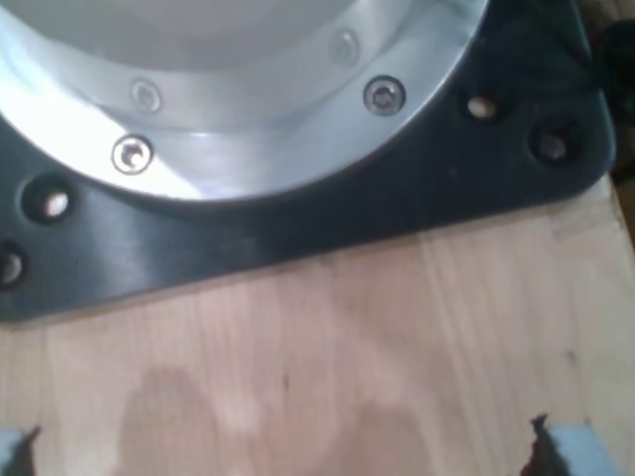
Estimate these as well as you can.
what's the real distance the point at column 522, row 43 to the point at column 437, row 17
0.9 inches
what's the real distance the point at column 216, row 301 to the point at column 488, row 109
Options: 1.8 inches | 2.9 inches | 4.6 inches
2.9 inches
what's the real distance the point at column 463, row 439 to the point at column 53, row 440
Options: 0.8 inches | 0.4 inches | 3.4 inches | 1.6 inches
3.4 inches
Where along the depth axis is the point at column 522, row 43, counting from the camera?
Options: 7.4 inches | 4.3 inches | 22.4 inches | 12.9 inches
7.4 inches
